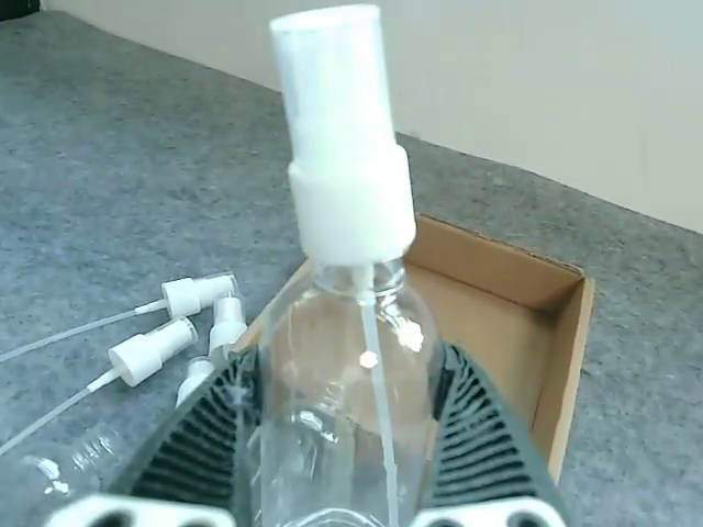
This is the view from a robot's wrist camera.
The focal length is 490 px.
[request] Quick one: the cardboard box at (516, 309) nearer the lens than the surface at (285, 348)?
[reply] No.
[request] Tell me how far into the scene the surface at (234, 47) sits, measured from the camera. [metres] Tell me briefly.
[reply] From where the picture was taken, the surface at (234, 47) is about 0.535 m away.
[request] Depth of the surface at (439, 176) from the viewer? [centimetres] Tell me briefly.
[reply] The surface at (439, 176) lies at roughly 44.5 cm from the camera.
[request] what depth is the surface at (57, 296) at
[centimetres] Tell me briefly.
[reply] The surface at (57, 296) sits 29.7 cm from the camera.
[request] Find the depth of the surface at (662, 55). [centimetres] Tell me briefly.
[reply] The distance between the lens and the surface at (662, 55) is 36.4 cm.
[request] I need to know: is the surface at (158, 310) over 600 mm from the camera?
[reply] No.
